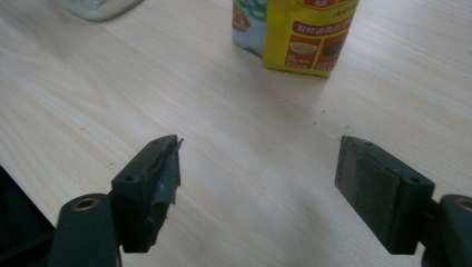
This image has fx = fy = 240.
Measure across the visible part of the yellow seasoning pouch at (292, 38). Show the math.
True size ~ 7.4 cm
Edge pixels: (233, 38), (345, 38)
Size in the image = 345 - 233 = 112 px
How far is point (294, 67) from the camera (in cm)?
15.6
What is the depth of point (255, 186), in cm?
13.0
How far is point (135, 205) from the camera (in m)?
0.060
